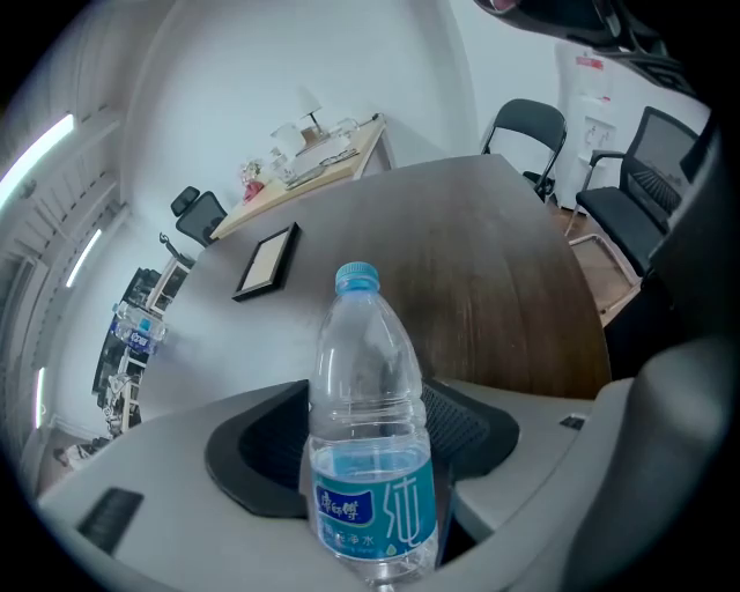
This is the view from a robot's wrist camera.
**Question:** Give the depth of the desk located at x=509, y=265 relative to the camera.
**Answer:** 14.0 cm

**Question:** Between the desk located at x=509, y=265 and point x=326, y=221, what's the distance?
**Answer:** 27.7 cm

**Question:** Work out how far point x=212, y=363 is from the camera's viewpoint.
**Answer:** 22.4 cm

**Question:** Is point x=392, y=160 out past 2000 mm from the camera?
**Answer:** no

